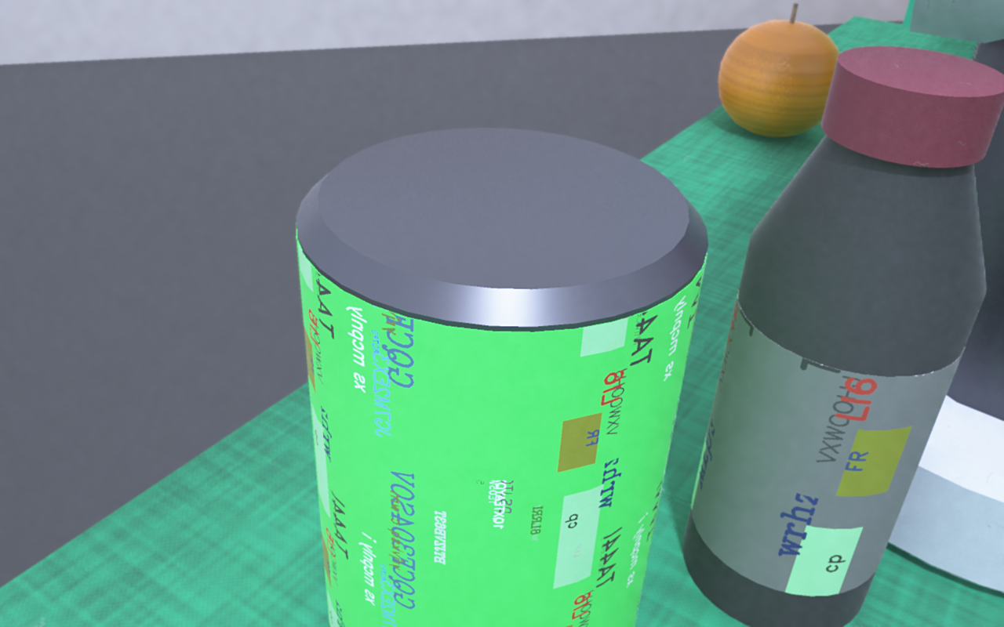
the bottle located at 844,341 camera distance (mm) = 173
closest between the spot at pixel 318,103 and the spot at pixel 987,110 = spot at pixel 987,110
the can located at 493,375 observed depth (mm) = 138
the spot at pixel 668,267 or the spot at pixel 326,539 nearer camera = spot at pixel 668,267
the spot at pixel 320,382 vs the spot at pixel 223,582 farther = spot at pixel 223,582
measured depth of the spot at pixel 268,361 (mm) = 1678
